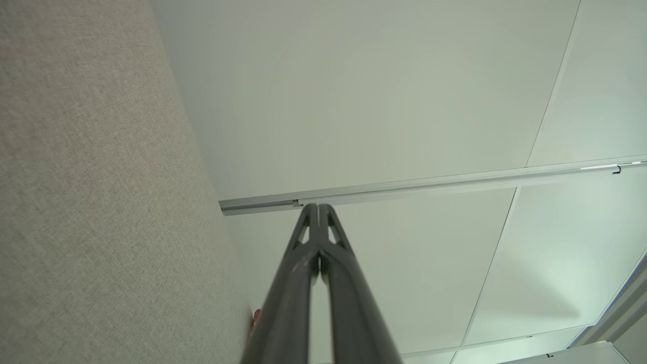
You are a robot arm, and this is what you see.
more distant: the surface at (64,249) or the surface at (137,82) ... The surface at (137,82)
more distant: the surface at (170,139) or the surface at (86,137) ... The surface at (170,139)
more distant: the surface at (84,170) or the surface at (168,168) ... The surface at (168,168)
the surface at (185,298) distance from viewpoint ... 0.271 m
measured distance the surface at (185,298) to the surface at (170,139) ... 0.178 m
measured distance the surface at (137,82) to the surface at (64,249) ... 0.160 m
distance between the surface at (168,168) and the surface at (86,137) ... 0.103 m
